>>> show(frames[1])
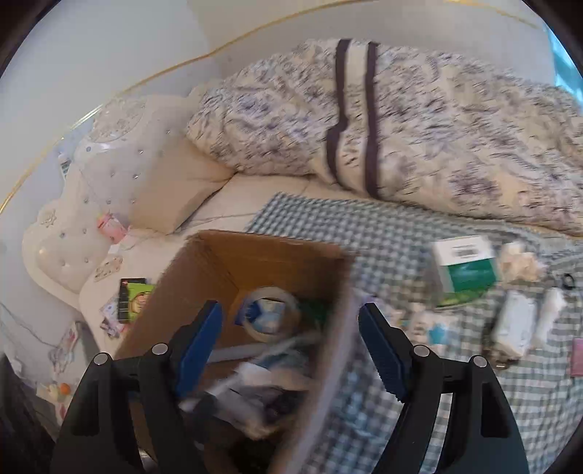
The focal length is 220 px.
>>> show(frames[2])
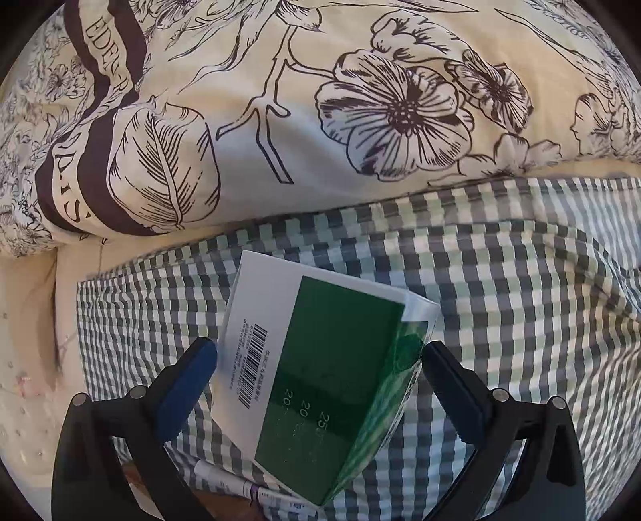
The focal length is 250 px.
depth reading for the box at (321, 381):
7.7 cm
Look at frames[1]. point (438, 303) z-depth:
23.8 cm
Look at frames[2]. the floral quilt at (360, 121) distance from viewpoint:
9.5 cm
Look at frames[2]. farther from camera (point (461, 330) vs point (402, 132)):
point (461, 330)
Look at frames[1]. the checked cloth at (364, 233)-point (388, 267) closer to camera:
point (388, 267)
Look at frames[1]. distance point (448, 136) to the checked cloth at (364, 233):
33.0 cm
